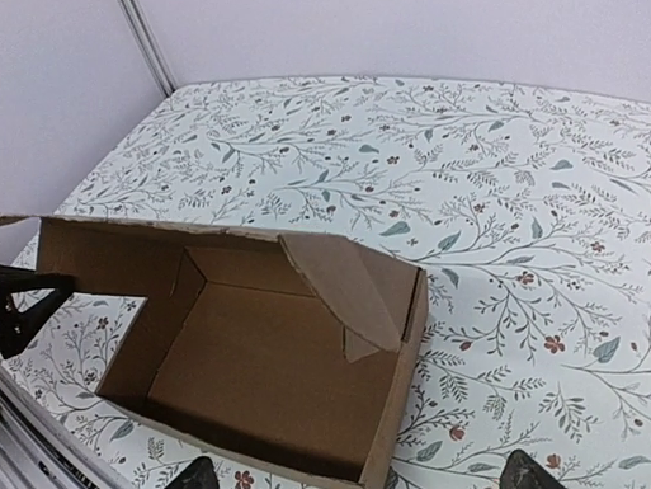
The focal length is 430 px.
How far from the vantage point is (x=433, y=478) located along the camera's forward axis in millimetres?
288

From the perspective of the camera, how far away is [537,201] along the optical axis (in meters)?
0.443

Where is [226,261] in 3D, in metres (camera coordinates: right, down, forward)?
(-0.101, 0.016, 0.434)

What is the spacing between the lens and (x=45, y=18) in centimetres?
65.4

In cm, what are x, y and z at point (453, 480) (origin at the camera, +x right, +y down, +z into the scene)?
(9.4, 17.8, 28.2)

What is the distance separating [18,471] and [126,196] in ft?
1.509

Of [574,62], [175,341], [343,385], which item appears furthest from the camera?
[574,62]

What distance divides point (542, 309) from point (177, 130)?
70.6cm

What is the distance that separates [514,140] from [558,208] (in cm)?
13.5

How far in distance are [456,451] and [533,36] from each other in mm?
572

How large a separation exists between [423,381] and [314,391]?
3.73 inches

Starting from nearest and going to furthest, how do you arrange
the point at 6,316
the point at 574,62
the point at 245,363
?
the point at 6,316
the point at 245,363
the point at 574,62

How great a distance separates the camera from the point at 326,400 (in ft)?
1.162

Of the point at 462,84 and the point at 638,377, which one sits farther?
the point at 462,84

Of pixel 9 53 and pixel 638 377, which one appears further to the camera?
pixel 9 53

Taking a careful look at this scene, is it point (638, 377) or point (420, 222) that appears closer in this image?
point (638, 377)

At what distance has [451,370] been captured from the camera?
34.5 cm

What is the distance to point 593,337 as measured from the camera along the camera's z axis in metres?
0.323

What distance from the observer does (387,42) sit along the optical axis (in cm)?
67.1

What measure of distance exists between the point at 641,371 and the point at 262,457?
332 millimetres

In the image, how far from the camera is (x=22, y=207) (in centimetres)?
70.7

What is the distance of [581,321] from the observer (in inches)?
13.22

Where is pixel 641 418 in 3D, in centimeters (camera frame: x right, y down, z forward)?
(25.2, 13.9, 26.3)
